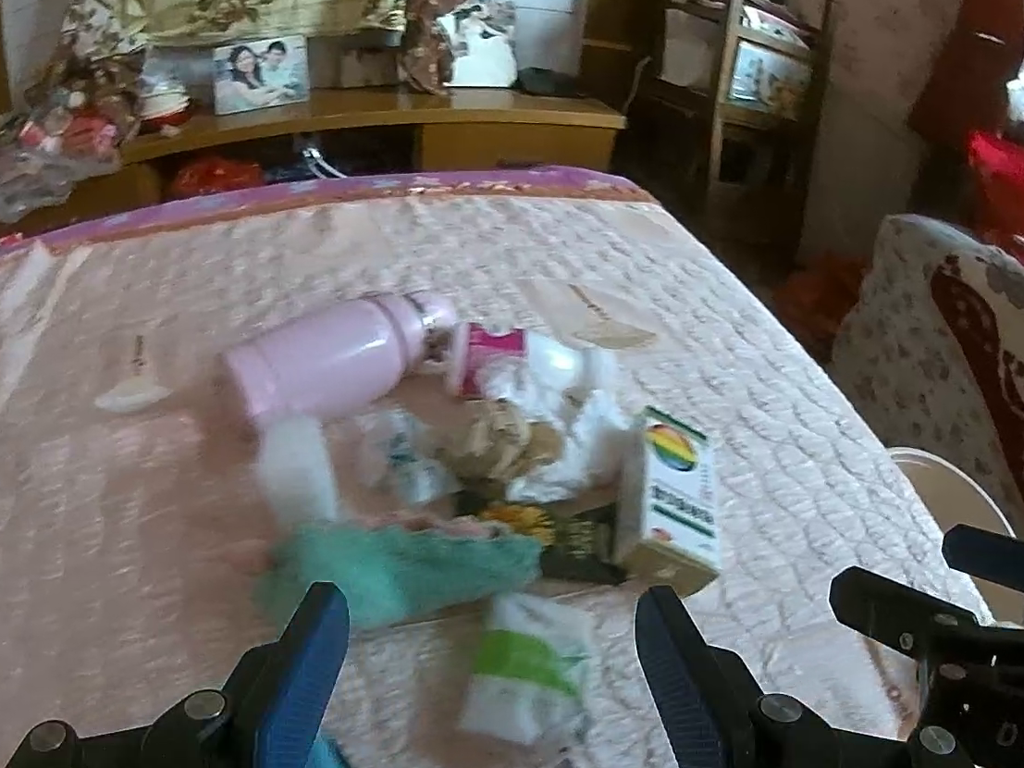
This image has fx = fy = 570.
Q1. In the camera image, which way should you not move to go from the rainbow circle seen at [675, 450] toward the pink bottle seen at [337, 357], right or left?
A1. Right

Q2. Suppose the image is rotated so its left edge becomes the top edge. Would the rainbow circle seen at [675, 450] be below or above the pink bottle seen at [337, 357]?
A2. Below

